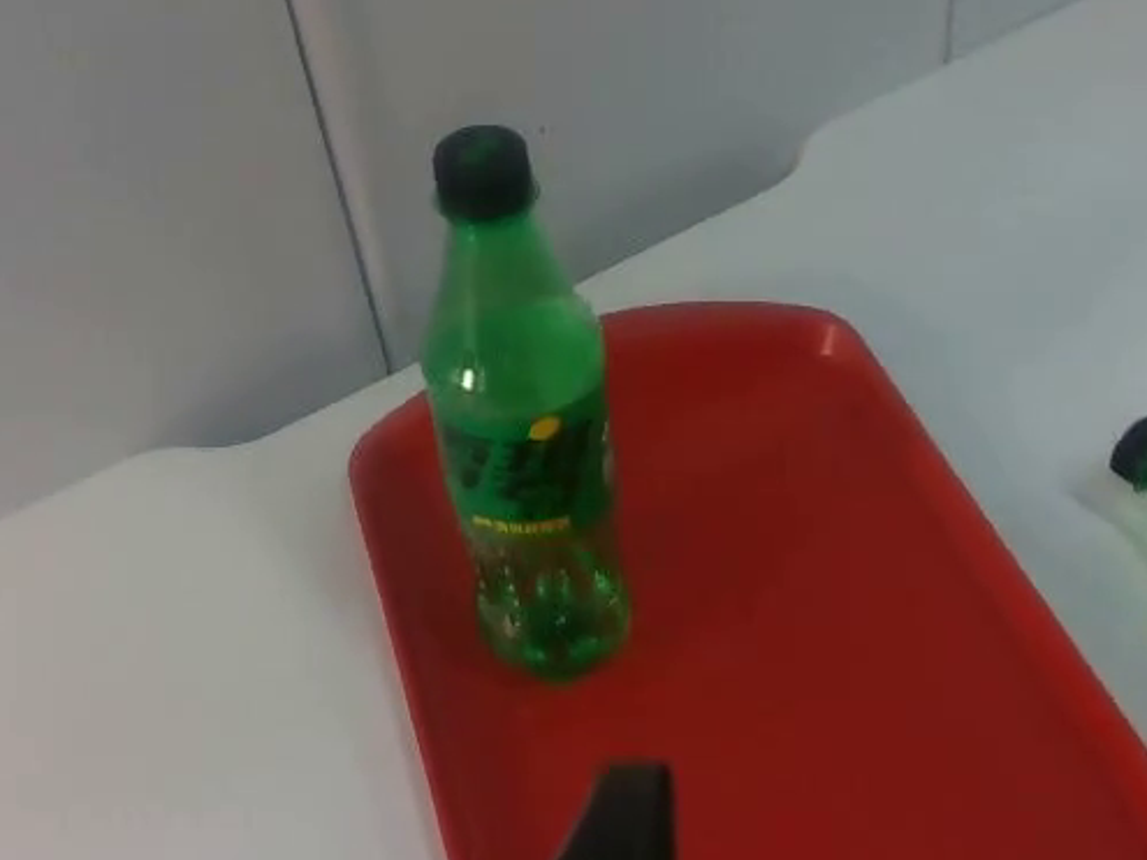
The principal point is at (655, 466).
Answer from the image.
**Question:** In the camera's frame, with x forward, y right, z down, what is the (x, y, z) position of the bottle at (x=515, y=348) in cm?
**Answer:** (45.9, -4.5, -3.8)

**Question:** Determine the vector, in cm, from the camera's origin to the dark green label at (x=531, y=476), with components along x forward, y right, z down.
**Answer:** (48.5, -4.2, 0.4)

